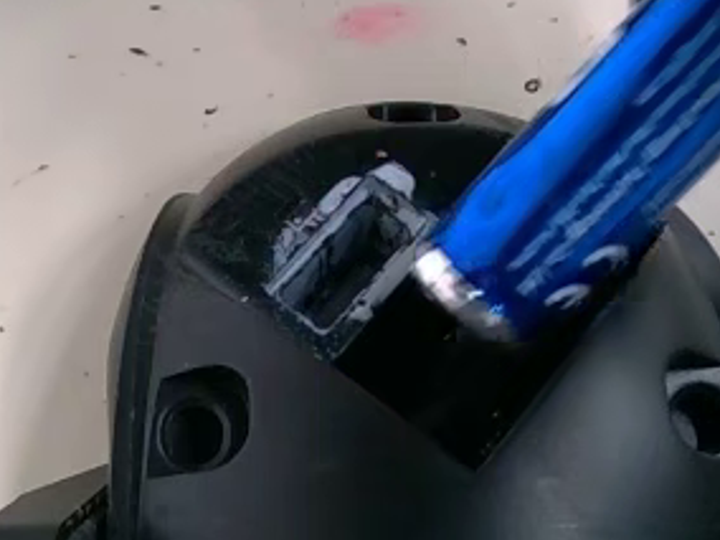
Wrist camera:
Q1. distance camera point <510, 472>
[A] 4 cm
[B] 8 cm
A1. B

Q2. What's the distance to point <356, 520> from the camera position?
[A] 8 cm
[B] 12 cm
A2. A

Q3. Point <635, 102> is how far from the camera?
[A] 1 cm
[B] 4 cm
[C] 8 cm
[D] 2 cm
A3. C

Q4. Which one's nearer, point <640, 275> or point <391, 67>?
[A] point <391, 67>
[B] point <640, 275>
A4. B

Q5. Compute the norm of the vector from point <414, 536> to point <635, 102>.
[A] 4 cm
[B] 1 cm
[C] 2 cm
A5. A

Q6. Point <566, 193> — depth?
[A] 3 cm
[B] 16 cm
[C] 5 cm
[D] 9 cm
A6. D

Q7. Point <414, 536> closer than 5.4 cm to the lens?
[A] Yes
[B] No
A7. B

